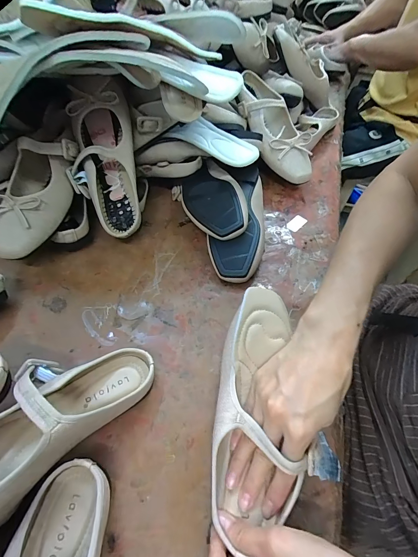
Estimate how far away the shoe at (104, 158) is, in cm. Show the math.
Opposite edges: (96, 76), (115, 238)
True size across the line of sight ≈ 23.1 cm
Size in the image = √((115 - 96)² + (238 - 76)²) = 163 px
Focal length ≈ 290 px
Depth = focal length × true size / size in the image = 290 × 23.1 / 163 = 41.1 cm
